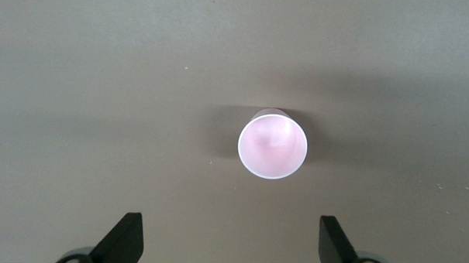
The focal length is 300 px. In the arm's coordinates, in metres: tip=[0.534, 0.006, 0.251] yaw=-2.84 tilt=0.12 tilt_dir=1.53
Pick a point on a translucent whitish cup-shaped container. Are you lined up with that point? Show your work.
Translucent whitish cup-shaped container: pixel (273, 146)
Where the gripper would land: (250, 126)
Gap right in the picture ≈ 0.030 m
Gap up in the picture ≈ -0.030 m
Picture right, in the arm's axes = (cos(yaw), sin(yaw)) = (cos(-2.84), sin(-2.84)) = (-0.955, -0.297)
Picture up, in the arm's axes = (-sin(yaw), cos(yaw)) = (0.297, -0.955)
Move = gap right * picture right + gap up * picture up = 0.030 * (-0.955, -0.297) + (-0.030) * (0.297, -0.955) = (-0.038, 0.020) m
New position = tip + move = (0.534, 0.006) + (-0.038, 0.020) = (0.496, 0.026) m
Distance to move = sqrt((-0.038)^2 + 0.020^2) = 0.043 m
Lined up (within 0.02 m)? 0.043 >= 0.02, so no
